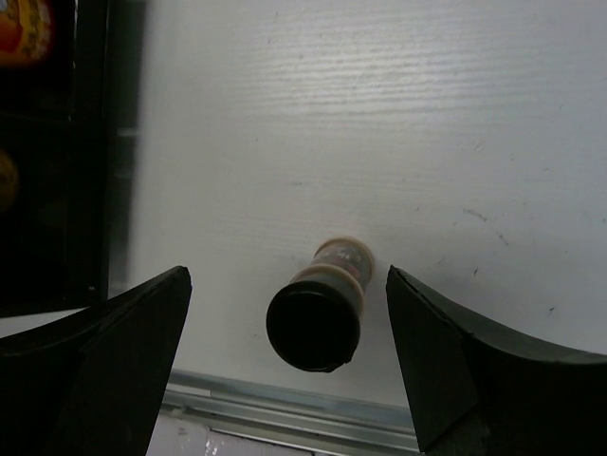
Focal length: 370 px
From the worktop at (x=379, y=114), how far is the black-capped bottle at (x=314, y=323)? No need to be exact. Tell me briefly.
roughly 14 cm
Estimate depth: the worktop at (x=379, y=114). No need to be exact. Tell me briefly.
I'd say 23 cm.
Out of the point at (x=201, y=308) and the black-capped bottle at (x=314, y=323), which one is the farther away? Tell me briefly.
The point at (x=201, y=308).
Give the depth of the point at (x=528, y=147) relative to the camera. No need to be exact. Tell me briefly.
The camera is 21 cm from the point at (x=528, y=147).
